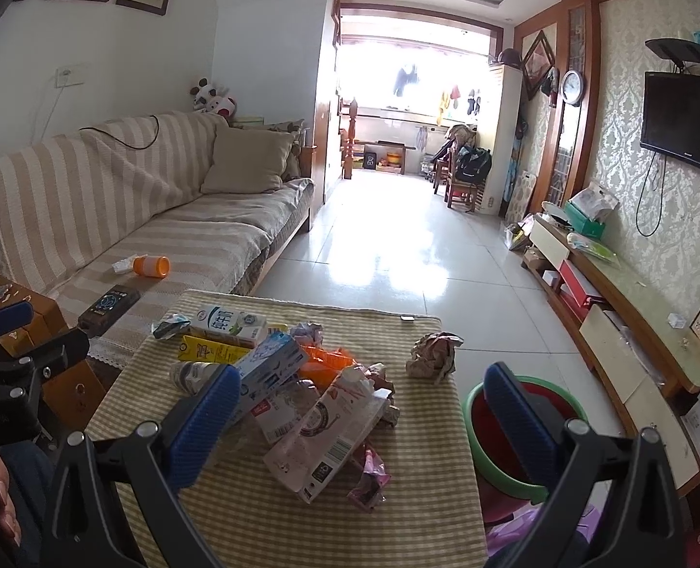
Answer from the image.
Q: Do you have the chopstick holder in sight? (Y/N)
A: N
